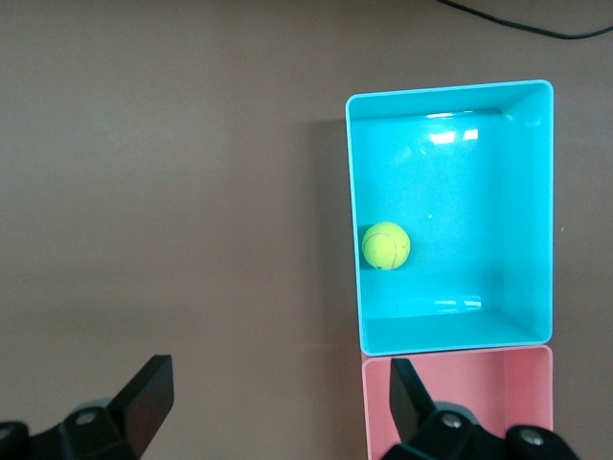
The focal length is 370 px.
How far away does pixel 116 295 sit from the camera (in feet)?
1.782

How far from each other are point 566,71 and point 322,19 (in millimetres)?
340

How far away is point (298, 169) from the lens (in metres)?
0.521

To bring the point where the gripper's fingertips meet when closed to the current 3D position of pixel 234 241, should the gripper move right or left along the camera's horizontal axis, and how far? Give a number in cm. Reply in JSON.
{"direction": "left", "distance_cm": 9.6}

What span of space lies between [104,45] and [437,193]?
0.504 m

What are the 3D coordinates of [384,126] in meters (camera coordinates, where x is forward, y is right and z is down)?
(0.514, 0.105, -0.145)

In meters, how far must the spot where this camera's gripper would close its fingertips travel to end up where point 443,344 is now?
0.347

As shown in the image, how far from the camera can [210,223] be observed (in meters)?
0.531

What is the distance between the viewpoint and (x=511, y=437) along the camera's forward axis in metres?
0.097

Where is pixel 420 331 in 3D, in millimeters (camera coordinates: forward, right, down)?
(498, 151, 134)

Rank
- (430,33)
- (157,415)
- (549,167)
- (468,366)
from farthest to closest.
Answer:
1. (468,366)
2. (430,33)
3. (549,167)
4. (157,415)

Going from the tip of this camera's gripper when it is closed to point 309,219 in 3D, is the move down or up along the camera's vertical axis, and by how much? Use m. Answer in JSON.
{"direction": "up", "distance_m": 0.076}

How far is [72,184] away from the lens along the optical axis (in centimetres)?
52.7

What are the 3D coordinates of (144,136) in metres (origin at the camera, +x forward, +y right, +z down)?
(0.518, -0.231, -0.133)

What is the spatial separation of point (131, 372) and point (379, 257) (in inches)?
16.02

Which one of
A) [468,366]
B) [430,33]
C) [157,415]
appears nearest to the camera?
[157,415]

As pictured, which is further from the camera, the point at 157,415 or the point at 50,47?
the point at 50,47

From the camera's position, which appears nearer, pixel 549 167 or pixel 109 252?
pixel 549 167

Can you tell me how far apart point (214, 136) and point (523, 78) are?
1.424 feet

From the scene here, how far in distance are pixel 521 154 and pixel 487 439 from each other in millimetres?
469

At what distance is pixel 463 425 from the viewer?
10.3cm

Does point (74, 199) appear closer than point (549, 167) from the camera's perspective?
No

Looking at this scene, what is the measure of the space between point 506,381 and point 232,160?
50.5cm

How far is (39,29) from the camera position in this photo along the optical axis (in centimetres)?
50.0

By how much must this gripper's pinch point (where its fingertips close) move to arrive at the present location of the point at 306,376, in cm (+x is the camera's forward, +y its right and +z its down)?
(38.7, 0.8, 15.6)

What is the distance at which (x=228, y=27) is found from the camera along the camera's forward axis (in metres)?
0.498

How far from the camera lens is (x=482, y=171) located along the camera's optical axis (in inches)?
20.52
